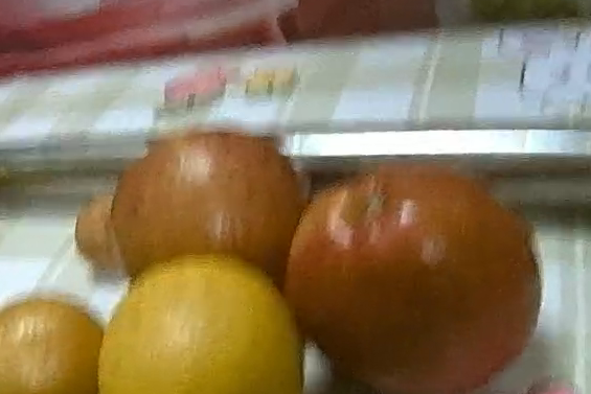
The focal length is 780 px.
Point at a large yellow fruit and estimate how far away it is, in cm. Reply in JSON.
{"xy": [202, 356], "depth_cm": 19.1}
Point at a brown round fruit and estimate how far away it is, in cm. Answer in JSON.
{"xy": [411, 276], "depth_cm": 18.8}
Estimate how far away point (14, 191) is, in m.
0.365
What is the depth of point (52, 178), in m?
0.348
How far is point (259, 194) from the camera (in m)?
0.235
